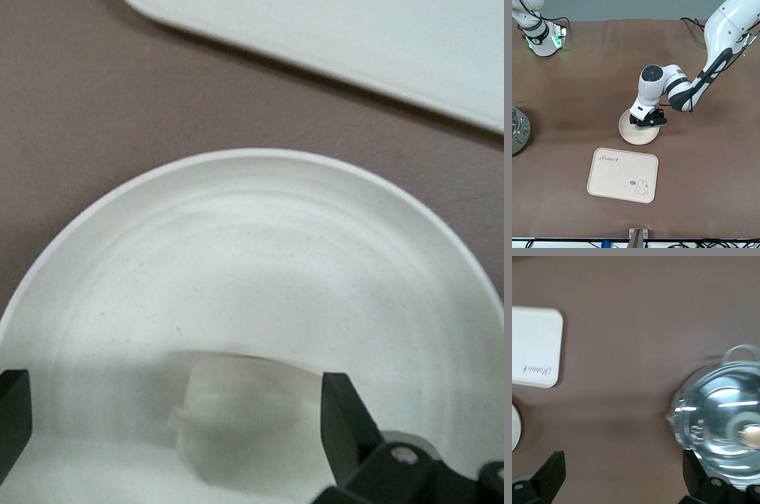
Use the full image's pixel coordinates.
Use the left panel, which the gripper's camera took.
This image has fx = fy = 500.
1. How far off is the bun near x=248, y=421 from the hand's fingertips?
a) 0.026 meters
b) 0.040 meters
c) 0.064 meters
d) 0.100 meters
b) 0.040 meters
